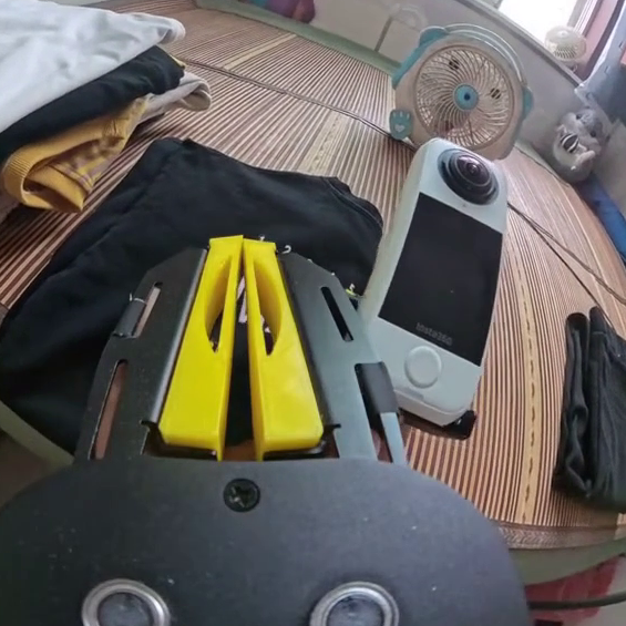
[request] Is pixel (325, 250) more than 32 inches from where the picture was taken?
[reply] No
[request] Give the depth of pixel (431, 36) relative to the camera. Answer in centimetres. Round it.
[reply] 49 centimetres
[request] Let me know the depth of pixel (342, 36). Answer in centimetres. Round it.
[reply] 117 centimetres
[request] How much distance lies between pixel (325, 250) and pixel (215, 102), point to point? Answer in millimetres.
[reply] 405 millimetres
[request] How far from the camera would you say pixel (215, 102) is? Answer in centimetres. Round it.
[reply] 48 centimetres
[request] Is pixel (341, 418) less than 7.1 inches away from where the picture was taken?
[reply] Yes
